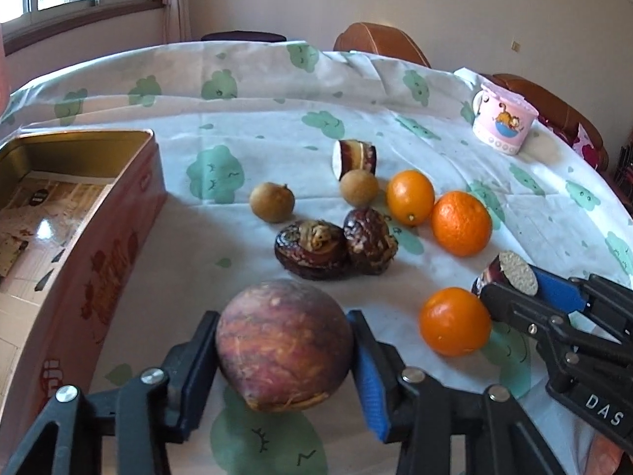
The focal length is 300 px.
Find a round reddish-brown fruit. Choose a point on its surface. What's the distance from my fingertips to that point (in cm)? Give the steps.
Where the fingertips would meet: at (282, 320), depth ≈ 13.1 cm
Round reddish-brown fruit: at (284, 339), depth ≈ 8.3 cm
Ahead = object depth - fingertip depth = 8.3 - 13.1 = -4.8 cm
Right of the fingertips ≈ 0.1 cm
Down from the fingertips ≈ -0.7 cm
Distance = sqrt(ahead^2 + right^2 + down^2) = sqrt((-4.8)^2 + 0.1^2 + (-0.7)^2) = 4.9 cm
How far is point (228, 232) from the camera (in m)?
0.176
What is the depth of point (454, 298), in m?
0.123
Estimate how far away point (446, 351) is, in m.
0.121
